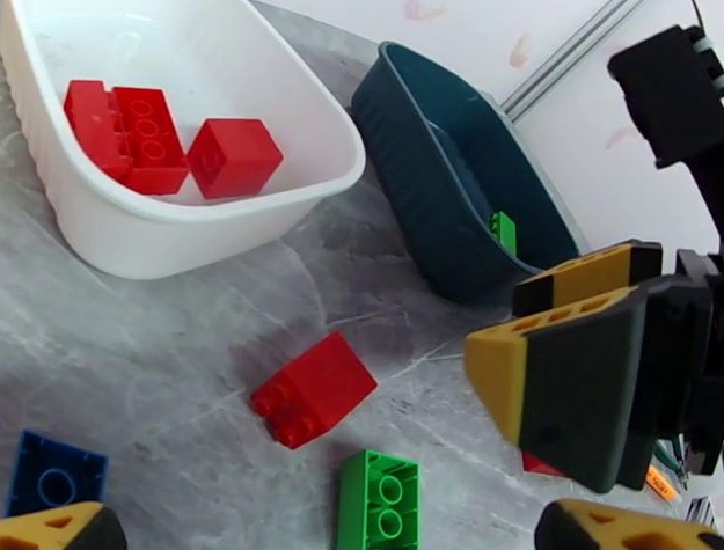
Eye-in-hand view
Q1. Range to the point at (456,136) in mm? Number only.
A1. 489

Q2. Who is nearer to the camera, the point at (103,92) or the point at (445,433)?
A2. point at (103,92)

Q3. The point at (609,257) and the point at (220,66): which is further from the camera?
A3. point at (220,66)

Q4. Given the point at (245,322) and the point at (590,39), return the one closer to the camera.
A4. point at (245,322)

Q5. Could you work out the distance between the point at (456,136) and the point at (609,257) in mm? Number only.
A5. 323

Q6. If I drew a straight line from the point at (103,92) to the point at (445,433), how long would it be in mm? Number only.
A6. 263

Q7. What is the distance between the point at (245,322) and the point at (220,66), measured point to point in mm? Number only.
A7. 181

